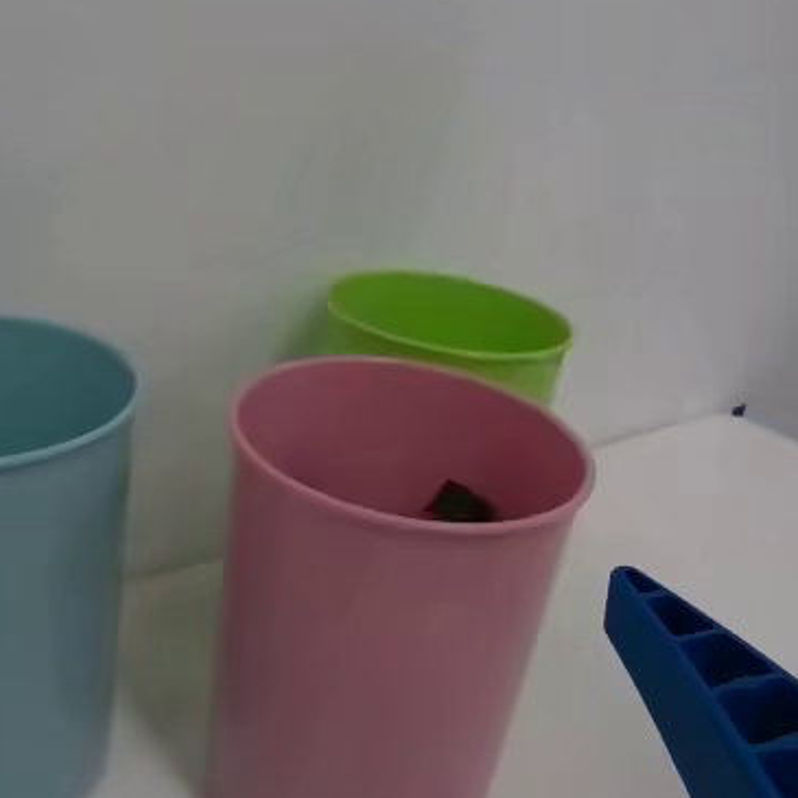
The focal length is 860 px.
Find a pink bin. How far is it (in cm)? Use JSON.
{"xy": [368, 687], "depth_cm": 35.3}
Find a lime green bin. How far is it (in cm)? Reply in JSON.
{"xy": [543, 357], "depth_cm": 50.6}
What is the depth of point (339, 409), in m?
0.47
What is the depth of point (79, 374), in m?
0.45
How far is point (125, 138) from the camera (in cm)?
49.8
